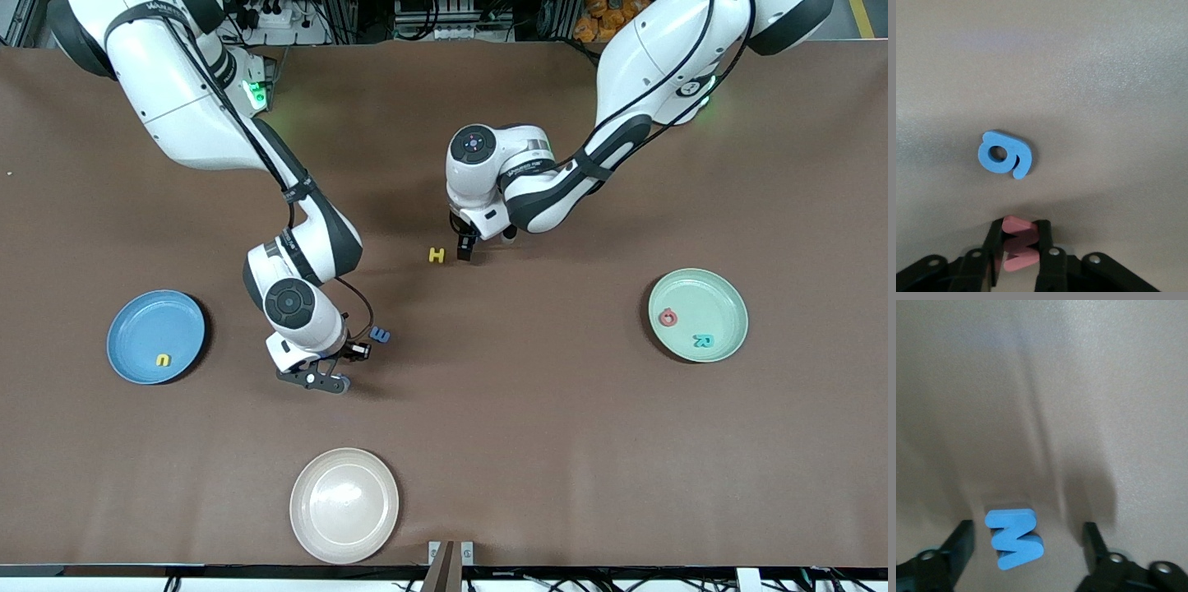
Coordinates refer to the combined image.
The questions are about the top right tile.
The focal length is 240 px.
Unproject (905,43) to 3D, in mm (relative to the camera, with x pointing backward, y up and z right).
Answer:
(-138, 61, -81)

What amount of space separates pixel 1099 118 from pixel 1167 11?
0.240 feet

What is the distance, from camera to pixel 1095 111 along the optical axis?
0.479 ft

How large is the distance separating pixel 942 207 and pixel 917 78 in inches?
3.28

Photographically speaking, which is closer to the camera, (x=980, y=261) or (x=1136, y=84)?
(x=980, y=261)

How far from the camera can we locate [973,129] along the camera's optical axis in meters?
0.146

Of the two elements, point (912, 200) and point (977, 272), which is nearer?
point (977, 272)

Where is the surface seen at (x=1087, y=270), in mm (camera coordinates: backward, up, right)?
(-105, -56, 21)

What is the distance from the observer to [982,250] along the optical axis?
0.119 metres

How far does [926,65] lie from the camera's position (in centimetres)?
14.0

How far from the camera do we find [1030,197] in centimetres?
15.4

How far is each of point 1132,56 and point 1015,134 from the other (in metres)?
0.084

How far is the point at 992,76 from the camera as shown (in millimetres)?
142

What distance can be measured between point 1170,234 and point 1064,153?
0.298ft

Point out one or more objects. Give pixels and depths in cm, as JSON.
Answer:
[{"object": "letter", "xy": [1016, 249], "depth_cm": 14.8}]

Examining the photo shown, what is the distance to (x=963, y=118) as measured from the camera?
14.5 centimetres

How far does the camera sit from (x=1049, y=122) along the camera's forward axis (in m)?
0.146

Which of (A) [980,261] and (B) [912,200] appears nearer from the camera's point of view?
(A) [980,261]
